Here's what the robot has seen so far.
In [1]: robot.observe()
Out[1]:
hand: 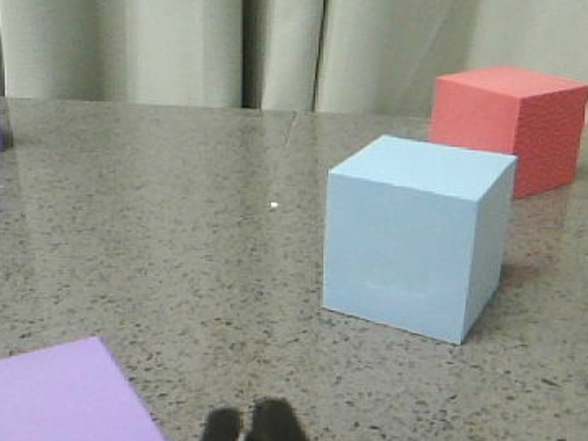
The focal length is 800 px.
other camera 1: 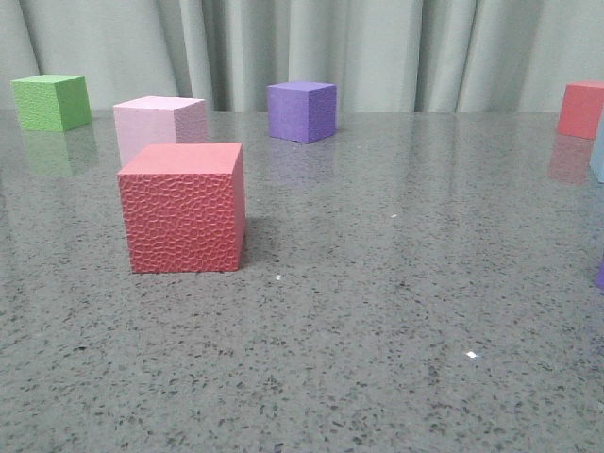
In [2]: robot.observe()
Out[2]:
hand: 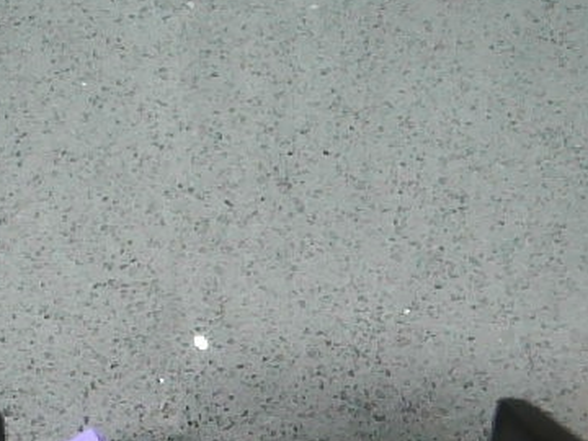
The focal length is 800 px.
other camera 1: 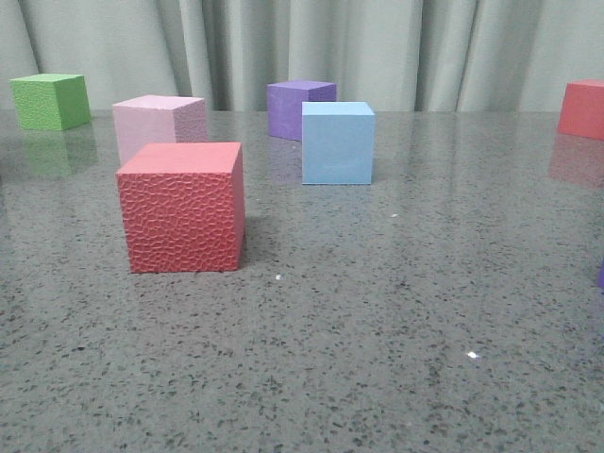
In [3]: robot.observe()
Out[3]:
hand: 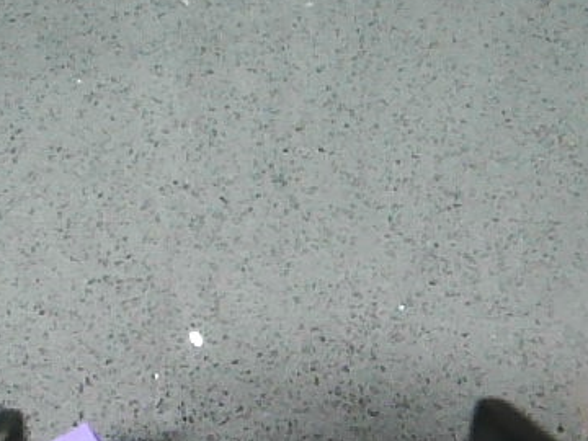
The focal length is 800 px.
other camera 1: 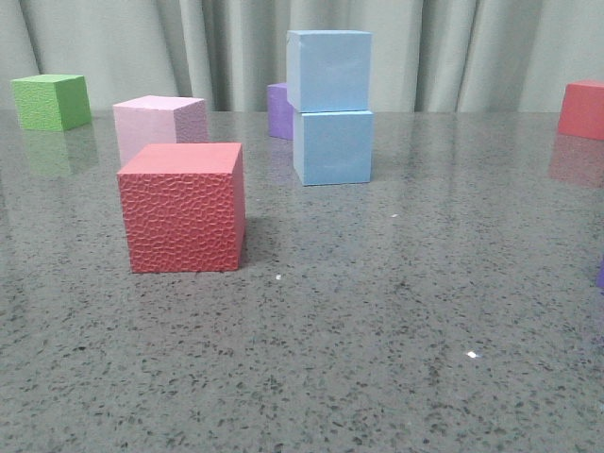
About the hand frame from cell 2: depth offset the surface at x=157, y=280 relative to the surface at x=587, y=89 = -5.6 centimetres
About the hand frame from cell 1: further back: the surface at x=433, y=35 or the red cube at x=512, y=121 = The surface at x=433, y=35
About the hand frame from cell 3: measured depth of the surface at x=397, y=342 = 32.1 centimetres
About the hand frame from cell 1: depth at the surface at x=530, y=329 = 33.1 centimetres
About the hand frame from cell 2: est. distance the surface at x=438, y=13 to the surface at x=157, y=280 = 18.9 centimetres
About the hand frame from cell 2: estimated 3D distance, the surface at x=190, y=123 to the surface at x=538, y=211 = 15.6 centimetres
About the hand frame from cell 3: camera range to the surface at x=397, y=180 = 35.3 centimetres
